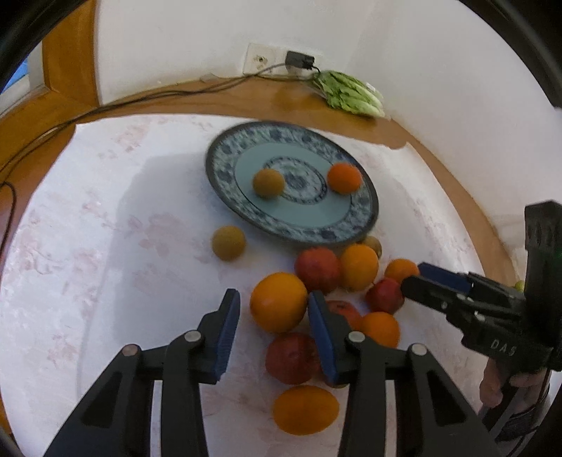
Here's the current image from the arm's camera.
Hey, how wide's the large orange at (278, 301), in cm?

Somewhere near 3.1 cm.

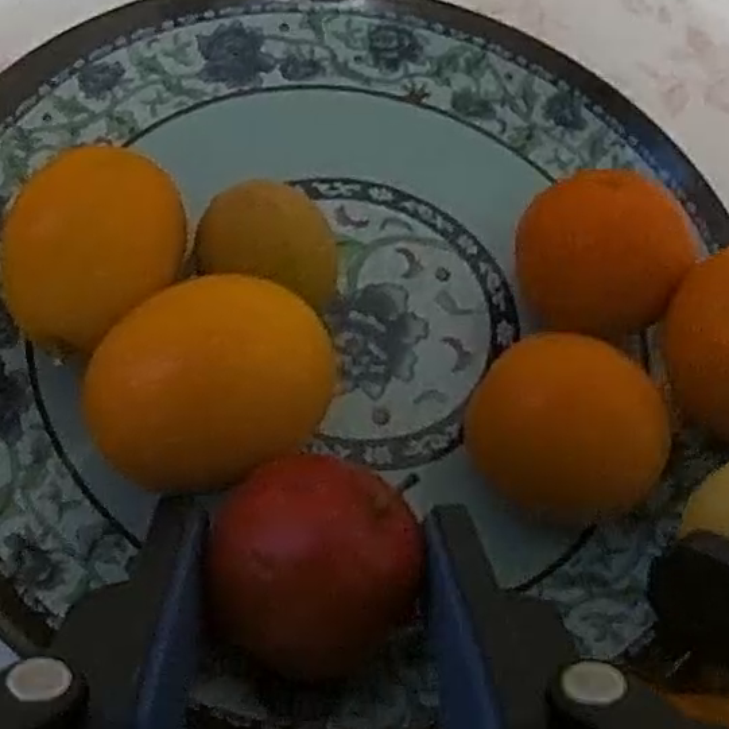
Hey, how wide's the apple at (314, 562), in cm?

Somewhere near 3.1 cm.

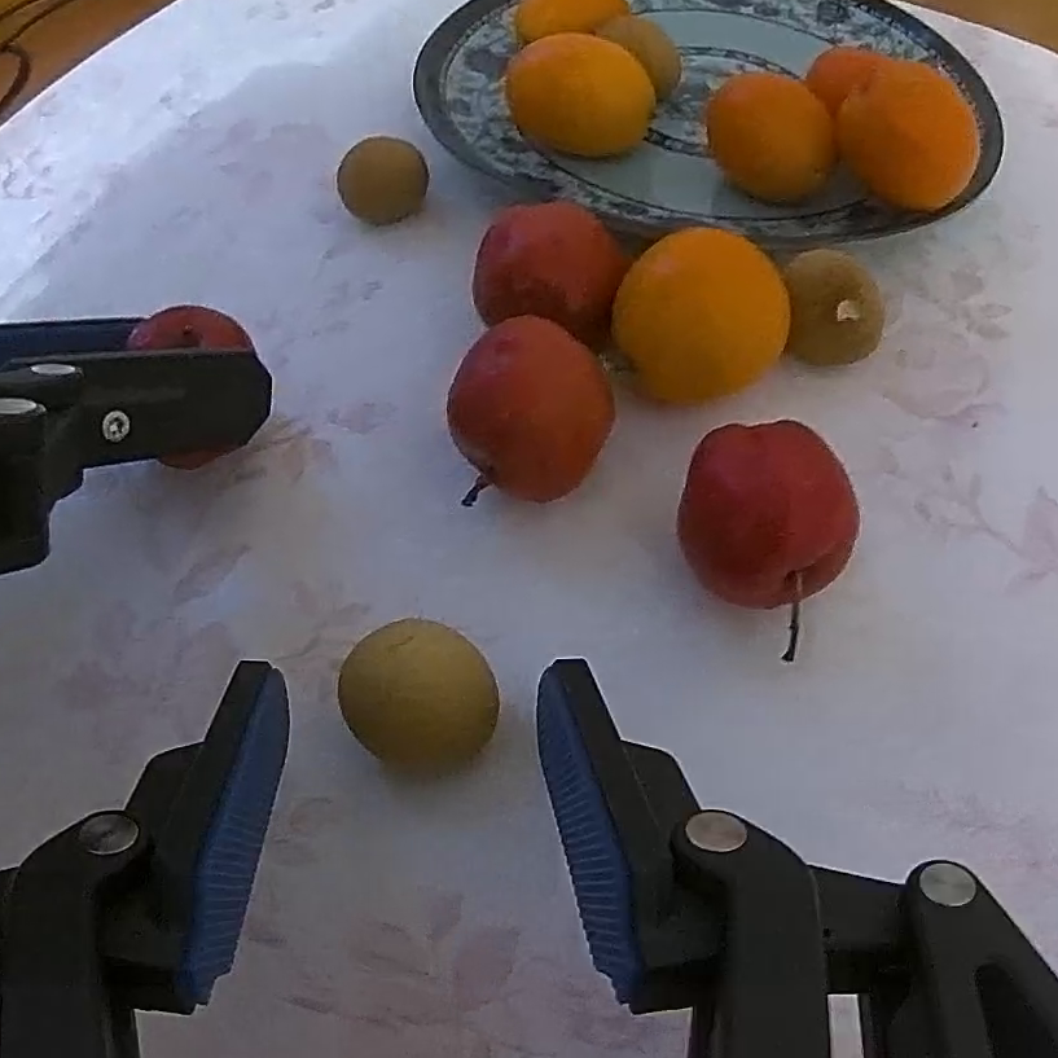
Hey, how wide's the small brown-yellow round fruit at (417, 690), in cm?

Somewhere near 2.6 cm.

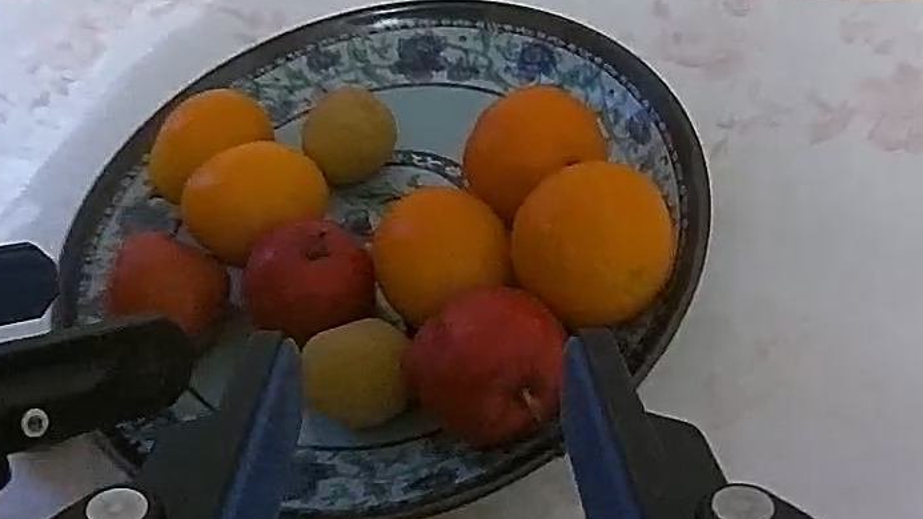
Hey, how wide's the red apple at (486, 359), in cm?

Somewhere near 3.2 cm.

